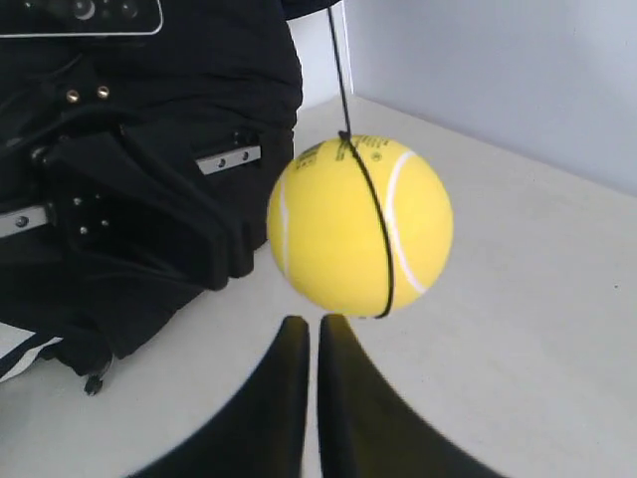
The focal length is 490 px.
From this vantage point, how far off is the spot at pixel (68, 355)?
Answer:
0.475 m
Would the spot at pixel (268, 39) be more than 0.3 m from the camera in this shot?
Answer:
yes
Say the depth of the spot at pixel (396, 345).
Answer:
0.434 m
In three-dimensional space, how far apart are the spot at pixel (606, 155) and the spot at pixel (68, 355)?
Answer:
0.628 m
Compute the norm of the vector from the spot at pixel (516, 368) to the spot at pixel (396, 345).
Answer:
0.097 m
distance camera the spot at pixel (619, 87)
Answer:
0.545 m
